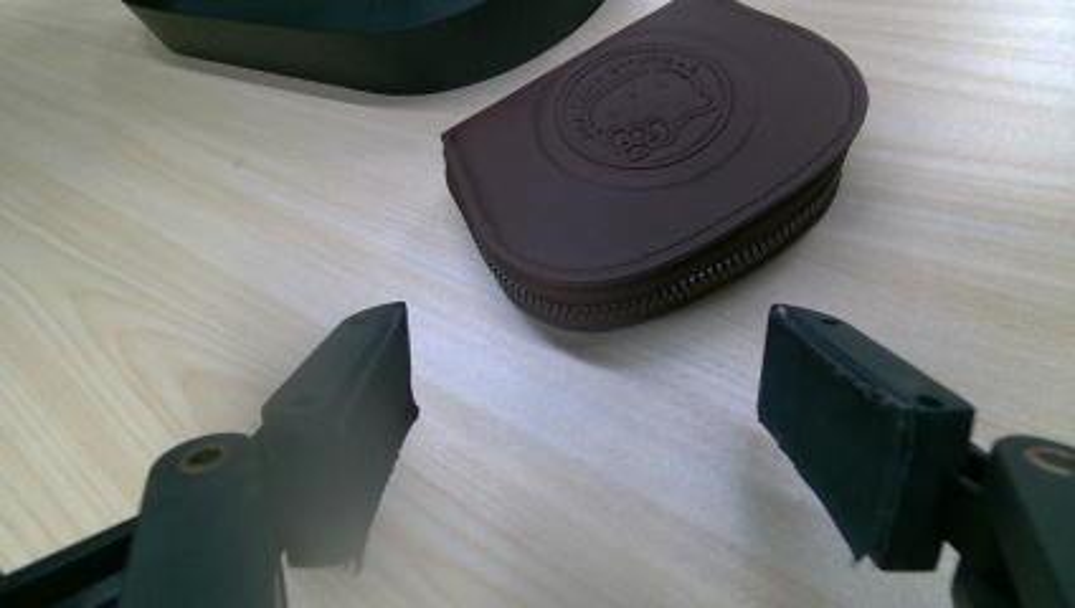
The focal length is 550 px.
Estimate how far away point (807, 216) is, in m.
0.140
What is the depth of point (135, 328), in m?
0.198
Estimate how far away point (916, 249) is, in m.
0.139
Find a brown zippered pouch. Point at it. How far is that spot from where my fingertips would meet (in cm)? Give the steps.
Where the fingertips would meet: at (579, 345), depth ≈ 11.2 cm
Brown zippered pouch: at (642, 173), depth ≈ 13.9 cm
Ahead = object depth − fingertip depth = 13.9 − 11.2 = 2.7 cm
Right of the fingertips ≈ 1.8 cm
Down from the fingertips ≈ -4.2 cm
Distance = √(ahead² + right² + down²) = √(2.7² + 1.8² + (-4.2)²) = 5.3 cm
